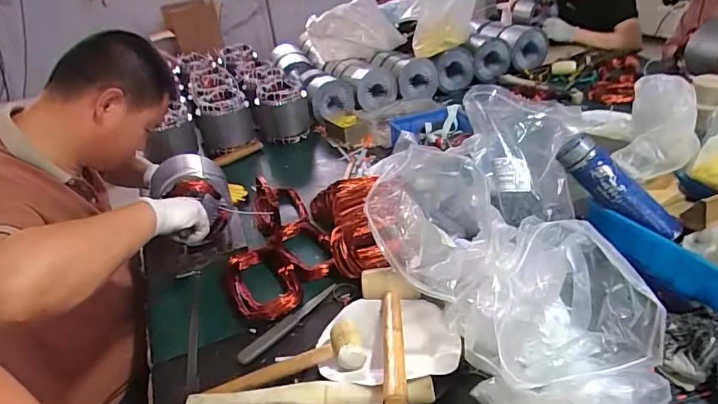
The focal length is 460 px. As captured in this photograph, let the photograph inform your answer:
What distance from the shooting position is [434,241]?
0.71 m

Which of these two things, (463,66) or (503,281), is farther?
(463,66)

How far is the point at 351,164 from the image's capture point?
4.256 ft

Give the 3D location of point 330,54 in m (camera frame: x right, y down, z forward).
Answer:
(-0.117, -0.600, 1.864)

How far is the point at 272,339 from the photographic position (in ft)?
2.50

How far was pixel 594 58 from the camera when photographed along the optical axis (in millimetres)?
1822

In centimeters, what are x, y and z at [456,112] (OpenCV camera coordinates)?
(28.0, -25.9, 135.2)

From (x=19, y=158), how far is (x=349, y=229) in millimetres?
589

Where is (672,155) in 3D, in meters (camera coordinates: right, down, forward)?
(0.578, -0.086, 0.877)

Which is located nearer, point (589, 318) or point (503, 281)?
point (503, 281)

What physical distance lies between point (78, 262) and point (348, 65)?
133.1cm

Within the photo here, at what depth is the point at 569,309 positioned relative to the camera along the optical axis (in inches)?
25.74

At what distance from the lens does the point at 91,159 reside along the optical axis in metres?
0.86

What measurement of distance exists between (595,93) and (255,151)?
1141 millimetres

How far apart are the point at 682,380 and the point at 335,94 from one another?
45.71 inches

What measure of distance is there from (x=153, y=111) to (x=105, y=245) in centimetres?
36.6

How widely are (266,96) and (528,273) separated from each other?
3.417 ft

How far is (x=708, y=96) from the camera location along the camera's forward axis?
1179 millimetres

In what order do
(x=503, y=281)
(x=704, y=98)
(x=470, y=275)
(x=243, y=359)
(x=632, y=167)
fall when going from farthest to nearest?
(x=704, y=98), (x=632, y=167), (x=243, y=359), (x=470, y=275), (x=503, y=281)

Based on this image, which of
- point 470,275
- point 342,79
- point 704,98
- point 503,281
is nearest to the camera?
point 503,281

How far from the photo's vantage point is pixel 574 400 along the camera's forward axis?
49.9cm

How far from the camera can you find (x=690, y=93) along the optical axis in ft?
2.76

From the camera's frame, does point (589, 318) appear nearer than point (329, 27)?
Yes
